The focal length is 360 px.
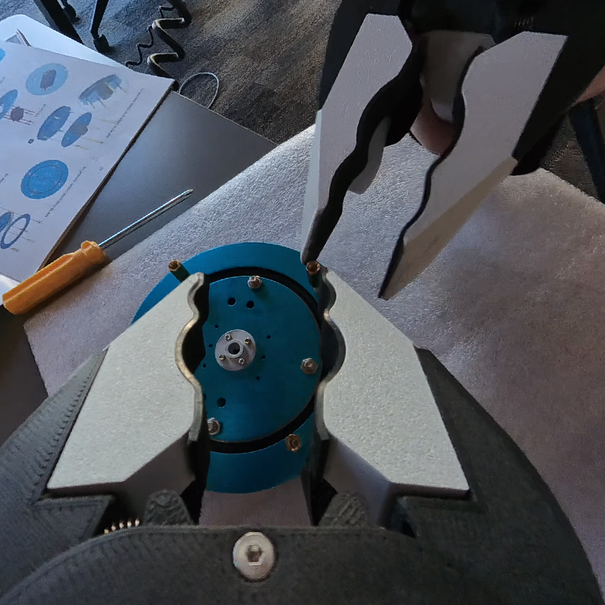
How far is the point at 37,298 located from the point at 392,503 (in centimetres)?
24.4

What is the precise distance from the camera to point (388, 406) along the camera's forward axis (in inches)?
3.12

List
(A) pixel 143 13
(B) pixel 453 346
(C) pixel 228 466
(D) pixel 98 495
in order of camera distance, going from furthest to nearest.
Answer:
(A) pixel 143 13
(B) pixel 453 346
(C) pixel 228 466
(D) pixel 98 495

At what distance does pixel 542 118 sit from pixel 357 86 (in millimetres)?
66

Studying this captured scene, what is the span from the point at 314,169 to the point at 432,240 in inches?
2.22

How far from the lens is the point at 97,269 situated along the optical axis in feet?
0.75

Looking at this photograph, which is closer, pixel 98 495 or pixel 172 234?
pixel 98 495

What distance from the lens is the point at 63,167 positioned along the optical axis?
0.881 ft

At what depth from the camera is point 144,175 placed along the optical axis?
10.20 inches

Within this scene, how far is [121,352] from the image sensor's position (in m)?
0.09

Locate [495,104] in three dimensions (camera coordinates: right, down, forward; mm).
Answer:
(65, -68, 132)

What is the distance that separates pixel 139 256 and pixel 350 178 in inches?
5.77

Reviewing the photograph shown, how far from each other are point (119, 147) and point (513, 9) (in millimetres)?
260

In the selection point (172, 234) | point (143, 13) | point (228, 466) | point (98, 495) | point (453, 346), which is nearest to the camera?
point (98, 495)

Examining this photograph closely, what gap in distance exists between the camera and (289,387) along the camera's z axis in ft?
0.52

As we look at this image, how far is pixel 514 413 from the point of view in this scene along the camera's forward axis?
17.0cm

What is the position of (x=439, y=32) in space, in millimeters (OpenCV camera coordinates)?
(55, -111, 156)

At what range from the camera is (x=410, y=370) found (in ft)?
0.29

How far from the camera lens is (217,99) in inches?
52.74

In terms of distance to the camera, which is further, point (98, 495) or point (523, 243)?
point (523, 243)

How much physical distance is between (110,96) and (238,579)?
366 millimetres

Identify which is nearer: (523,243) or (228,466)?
(228,466)

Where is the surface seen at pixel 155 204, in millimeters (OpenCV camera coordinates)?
(-106, -70, 247)
